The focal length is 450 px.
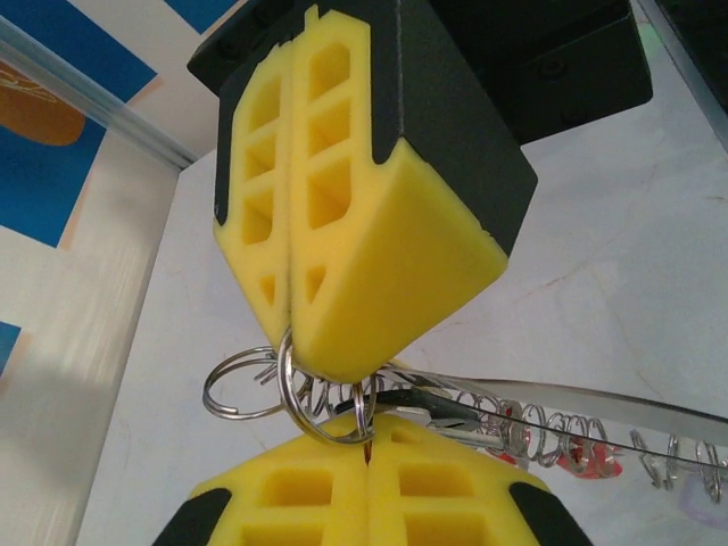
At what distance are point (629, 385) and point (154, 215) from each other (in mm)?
770

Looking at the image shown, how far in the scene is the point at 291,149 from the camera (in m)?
0.081

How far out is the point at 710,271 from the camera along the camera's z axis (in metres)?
0.256

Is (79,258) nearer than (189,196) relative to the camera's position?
Yes

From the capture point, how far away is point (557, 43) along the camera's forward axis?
0.098m

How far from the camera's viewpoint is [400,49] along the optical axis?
0.067m

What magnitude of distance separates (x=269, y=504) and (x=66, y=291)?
706 millimetres

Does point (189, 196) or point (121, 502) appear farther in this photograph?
point (189, 196)

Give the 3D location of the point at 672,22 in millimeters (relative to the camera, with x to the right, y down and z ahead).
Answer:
(230, -187, 331)

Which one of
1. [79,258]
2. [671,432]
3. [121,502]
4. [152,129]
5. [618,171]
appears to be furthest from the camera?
[152,129]

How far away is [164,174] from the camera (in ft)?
2.740

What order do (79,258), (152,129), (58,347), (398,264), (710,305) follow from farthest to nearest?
1. (152,129)
2. (79,258)
3. (58,347)
4. (710,305)
5. (398,264)

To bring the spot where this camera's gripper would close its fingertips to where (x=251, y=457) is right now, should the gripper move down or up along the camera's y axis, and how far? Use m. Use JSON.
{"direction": "down", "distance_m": 0.136}

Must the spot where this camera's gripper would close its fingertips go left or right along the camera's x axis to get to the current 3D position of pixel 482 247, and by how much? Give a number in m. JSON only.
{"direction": "right", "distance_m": 0.019}

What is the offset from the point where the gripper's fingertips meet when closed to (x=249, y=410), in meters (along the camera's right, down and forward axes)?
(-0.114, 0.100, 0.344)

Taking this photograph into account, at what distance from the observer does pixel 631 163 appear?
0.311 meters

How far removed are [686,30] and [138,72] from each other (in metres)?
0.738

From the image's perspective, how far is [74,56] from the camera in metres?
0.699

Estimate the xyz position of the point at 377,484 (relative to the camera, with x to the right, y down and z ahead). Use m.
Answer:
(0.002, 0.031, 0.065)

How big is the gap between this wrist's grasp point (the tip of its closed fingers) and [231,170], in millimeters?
64

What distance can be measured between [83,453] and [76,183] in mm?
403

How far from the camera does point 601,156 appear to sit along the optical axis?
1.073 ft

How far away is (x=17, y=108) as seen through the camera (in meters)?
0.660

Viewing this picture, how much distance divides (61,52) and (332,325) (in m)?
0.858

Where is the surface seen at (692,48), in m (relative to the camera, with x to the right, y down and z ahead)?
(0.234, -0.160, 0.316)

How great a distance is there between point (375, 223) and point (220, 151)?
0.169ft

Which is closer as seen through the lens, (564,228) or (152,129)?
(564,228)
